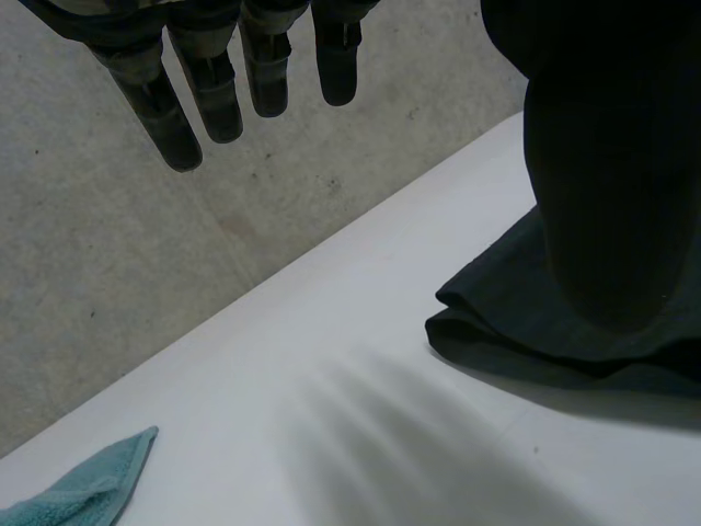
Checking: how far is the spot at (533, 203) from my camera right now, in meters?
Depth: 0.437 meters.
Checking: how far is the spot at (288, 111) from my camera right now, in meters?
Depth: 0.699 meters.
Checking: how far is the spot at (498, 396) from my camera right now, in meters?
Depth: 0.240 meters.
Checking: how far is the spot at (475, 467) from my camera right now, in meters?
Depth: 0.207 meters.
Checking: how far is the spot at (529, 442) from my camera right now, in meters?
Depth: 0.205 meters.
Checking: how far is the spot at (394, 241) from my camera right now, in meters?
Depth: 0.545 meters.
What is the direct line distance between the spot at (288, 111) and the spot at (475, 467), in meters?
Around 0.626 meters.
